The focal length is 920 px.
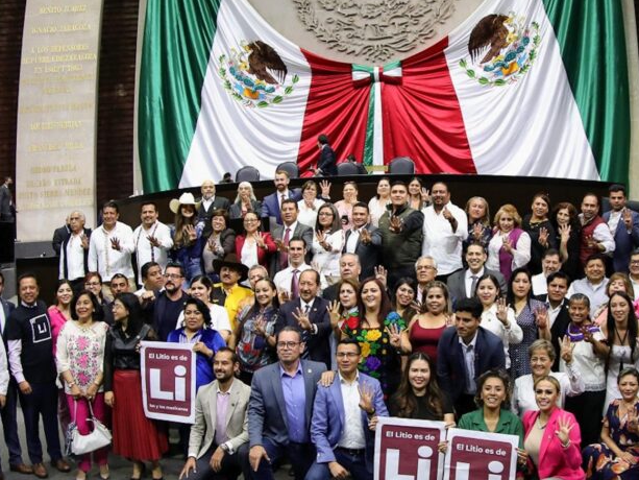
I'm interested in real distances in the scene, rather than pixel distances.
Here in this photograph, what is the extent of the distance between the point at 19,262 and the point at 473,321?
6.62m

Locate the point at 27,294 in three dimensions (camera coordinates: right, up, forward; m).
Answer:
(-2.20, -0.42, 7.23)

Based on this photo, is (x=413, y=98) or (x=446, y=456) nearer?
(x=446, y=456)

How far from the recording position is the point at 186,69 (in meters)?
14.8

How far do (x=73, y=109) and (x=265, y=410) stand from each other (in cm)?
1063

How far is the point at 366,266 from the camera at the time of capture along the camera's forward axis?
805 cm

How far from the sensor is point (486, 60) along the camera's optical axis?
13976mm

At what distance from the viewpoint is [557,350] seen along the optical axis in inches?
264

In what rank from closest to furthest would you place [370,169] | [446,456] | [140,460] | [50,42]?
[446,456] → [140,460] → [370,169] → [50,42]

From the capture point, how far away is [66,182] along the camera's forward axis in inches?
613

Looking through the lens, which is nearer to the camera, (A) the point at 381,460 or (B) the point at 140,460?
(A) the point at 381,460

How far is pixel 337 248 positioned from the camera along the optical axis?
8.07 m

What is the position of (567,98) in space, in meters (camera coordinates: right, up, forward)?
(3.70, 2.11, 13.42)

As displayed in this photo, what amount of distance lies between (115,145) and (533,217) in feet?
30.9

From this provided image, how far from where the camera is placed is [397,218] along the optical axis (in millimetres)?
8091

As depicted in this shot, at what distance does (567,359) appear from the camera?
6187 millimetres

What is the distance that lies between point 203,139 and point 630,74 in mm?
6826

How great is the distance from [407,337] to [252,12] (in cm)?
964

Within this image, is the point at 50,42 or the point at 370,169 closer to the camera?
the point at 370,169

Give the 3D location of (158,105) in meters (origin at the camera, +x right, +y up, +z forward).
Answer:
(-2.50, 2.10, 14.74)

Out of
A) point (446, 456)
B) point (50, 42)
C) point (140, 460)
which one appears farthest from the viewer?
point (50, 42)

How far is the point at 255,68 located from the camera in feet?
48.6

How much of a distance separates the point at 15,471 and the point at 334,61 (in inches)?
356
